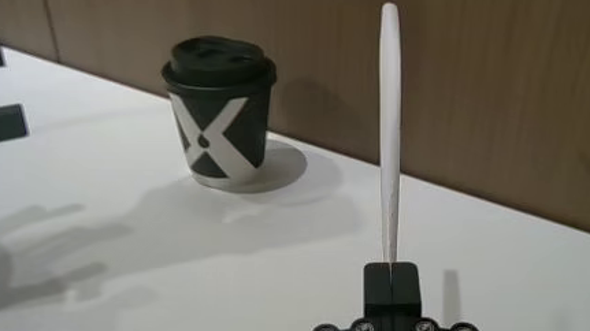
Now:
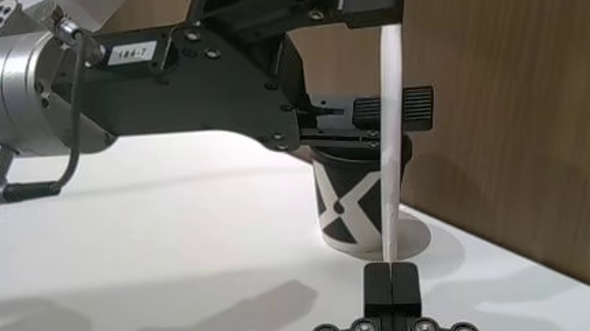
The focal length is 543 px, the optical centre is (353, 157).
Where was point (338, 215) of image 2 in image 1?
[204, 149]
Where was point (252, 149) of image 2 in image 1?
[109, 92]
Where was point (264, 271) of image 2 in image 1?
[128, 218]
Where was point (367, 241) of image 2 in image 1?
[239, 174]
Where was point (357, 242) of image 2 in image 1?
[229, 176]
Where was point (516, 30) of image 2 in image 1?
out of view
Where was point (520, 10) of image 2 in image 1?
out of view
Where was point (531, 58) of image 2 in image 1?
out of view
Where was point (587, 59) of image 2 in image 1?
out of view
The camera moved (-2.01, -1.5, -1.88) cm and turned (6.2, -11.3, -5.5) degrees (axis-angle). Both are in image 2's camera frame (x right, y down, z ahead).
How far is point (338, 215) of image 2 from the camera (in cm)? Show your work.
Same point in image 1: (204, 149)
Lens distortion: small
Corrected for the turn = (204, 149) rotated by (-6.2, 11.3, 5.5) degrees = (313, 198)
Parallax in x = 313 - 338 = -25 px
Pixels from centre = 313 - 353 = -40 px
Depth = (focal length · move right - pixels from centre · move ahead) / parallax = (543 · (-2.01) - (-40) · (-1.88)) / (-25) = (-1091.43 - 75.2) / (-25) = -1166.63 / (-25) = 46.7 cm
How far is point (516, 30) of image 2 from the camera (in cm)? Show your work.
Same point in image 1: out of view, so can't triangulate
Estimated depth ≈ 43.2 cm
